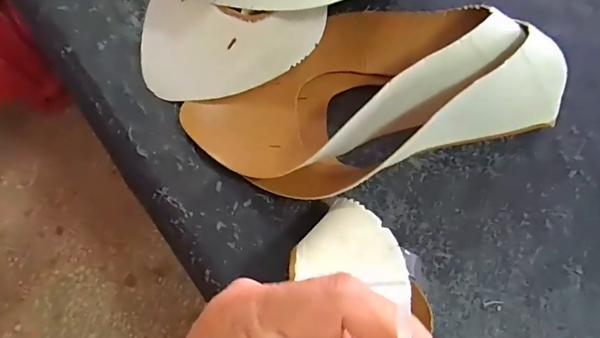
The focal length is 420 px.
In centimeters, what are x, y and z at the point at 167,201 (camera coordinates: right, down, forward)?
(-10.1, 2.4, 31.6)

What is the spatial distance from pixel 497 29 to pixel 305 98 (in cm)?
14.9

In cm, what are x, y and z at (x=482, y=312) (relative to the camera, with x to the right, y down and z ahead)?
(12.5, 9.8, 29.0)

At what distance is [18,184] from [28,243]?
0.542ft

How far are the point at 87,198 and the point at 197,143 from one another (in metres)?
0.874

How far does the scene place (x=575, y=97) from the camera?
34.9 cm

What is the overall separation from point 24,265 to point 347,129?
1029 millimetres

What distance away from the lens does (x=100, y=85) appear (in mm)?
354

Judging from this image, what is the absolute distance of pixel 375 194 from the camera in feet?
1.062

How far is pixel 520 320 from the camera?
28.7 centimetres

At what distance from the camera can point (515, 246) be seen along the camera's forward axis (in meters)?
0.306

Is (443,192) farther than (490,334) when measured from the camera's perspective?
Yes

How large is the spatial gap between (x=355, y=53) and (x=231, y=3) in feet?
0.365

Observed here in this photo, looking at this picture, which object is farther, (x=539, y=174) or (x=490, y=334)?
(x=539, y=174)

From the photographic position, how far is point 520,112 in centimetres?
31.4

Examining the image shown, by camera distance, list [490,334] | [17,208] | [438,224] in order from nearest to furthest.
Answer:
[490,334], [438,224], [17,208]

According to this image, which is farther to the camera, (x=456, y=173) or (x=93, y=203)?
(x=93, y=203)

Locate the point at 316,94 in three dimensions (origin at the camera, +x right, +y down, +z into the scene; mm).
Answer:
(13, -62, 349)

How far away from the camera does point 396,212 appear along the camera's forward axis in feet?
1.042

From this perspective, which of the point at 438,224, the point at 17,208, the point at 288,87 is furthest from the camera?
the point at 17,208

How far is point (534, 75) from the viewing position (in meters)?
0.302

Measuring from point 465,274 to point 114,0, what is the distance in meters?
0.378

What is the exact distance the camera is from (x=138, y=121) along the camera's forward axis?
0.340 metres
